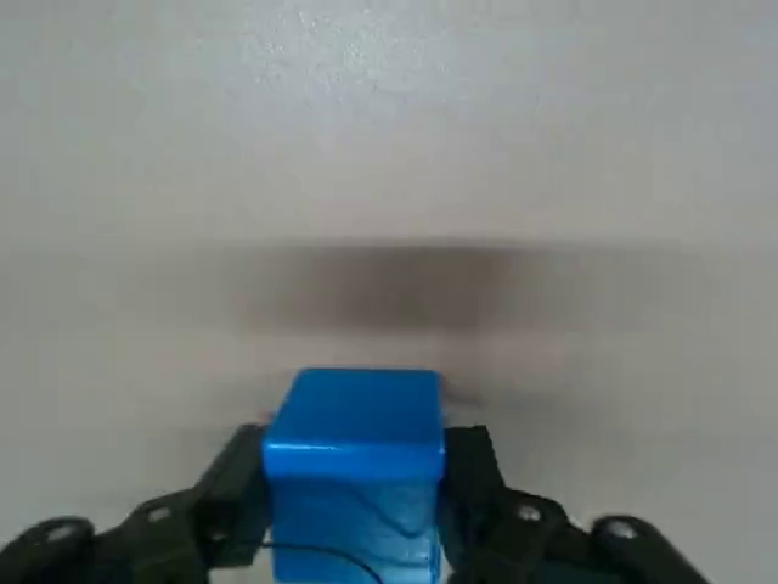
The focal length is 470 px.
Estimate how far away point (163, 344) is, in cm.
16.9
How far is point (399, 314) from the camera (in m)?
0.16
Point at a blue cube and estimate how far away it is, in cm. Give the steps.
Position in the image: (355, 467)
Edges: (266, 476), (441, 476)
Size in pixels = 441 − 266 = 175 px
Physical size ≈ 4.5 cm
Distance = focal length × physical size ÷ size in pixels = 470 × 4.5 ÷ 175 = 12.1 cm
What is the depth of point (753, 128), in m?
0.14
